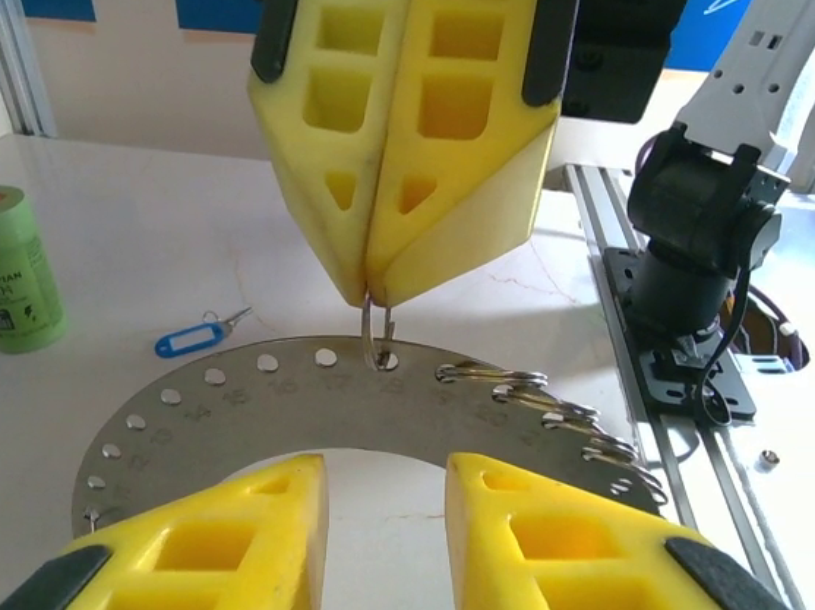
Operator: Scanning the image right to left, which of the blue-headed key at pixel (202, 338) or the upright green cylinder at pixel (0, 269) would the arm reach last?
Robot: the upright green cylinder
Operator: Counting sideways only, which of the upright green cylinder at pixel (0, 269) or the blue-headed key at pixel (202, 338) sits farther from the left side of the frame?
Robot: the blue-headed key
